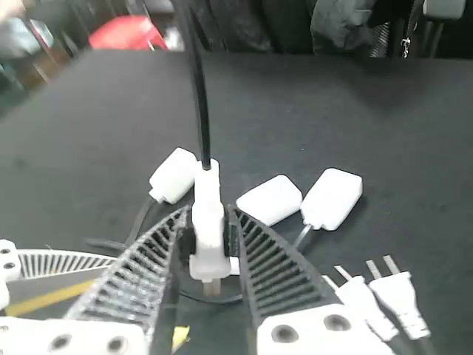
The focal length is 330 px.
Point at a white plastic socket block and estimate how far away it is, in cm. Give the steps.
Location: (270, 203)
Edge pixels: (260, 184), (281, 220)
Apparent span = √((281 − 260)² + (220 − 184)²) = 42 px
True span ≈ 3.6 cm
Depth = focal length × true span / apparent span = 330 × 3.6 / 42 = 28.3 cm
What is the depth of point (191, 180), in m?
0.339
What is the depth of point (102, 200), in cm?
37.2
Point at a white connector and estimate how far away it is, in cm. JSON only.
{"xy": [395, 291], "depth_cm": 21.2}
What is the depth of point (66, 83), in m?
0.657
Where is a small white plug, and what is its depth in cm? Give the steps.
Location: (353, 293)
Edge pixels: (334, 267), (390, 339)
Apparent span = √((390 − 334)² + (339 − 267)²) = 91 px
True span ≈ 5.7 cm
Depth = focal length × true span / apparent span = 330 × 5.7 / 91 = 20.7 cm
